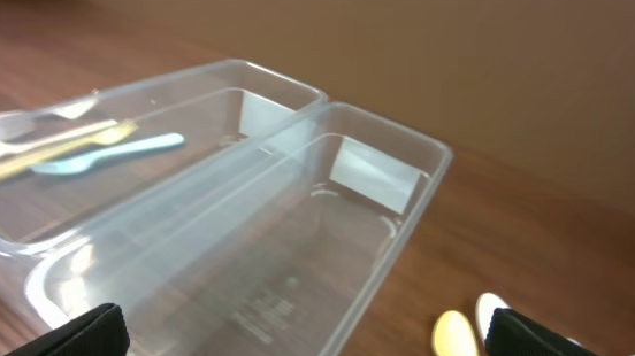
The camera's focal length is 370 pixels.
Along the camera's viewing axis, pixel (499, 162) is 23 inches out.
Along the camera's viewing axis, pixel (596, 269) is 16 inches out.
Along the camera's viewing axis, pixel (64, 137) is 16 inches out.
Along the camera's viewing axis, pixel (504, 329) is 3 inches out.
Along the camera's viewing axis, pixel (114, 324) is 3 inches out.
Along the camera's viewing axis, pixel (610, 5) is 17 inches out.
